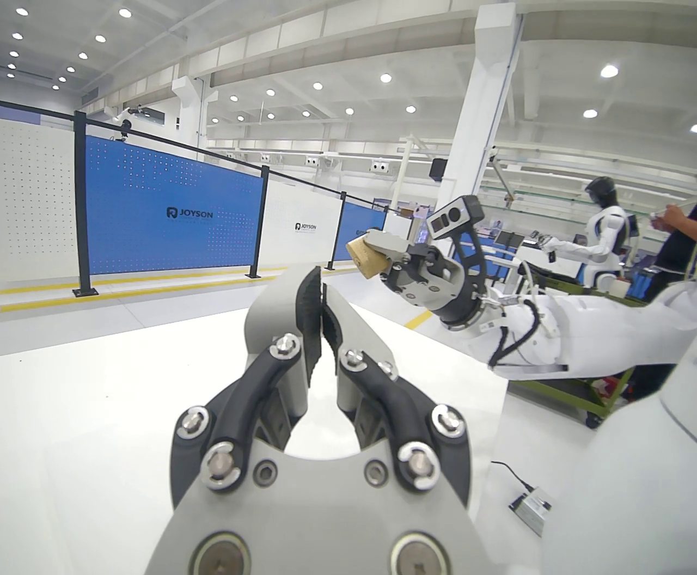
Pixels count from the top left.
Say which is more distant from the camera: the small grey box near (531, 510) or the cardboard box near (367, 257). I'd go with the small grey box.
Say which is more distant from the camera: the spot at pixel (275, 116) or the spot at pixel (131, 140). I'd go with the spot at pixel (275, 116).
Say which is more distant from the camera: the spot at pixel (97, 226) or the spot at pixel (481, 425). I'd go with the spot at pixel (97, 226).
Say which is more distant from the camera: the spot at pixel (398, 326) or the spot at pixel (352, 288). I'd go with the spot at pixel (352, 288).
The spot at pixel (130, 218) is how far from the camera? 182 cm from the camera.
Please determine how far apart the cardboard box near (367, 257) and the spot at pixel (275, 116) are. Just about 755 cm.
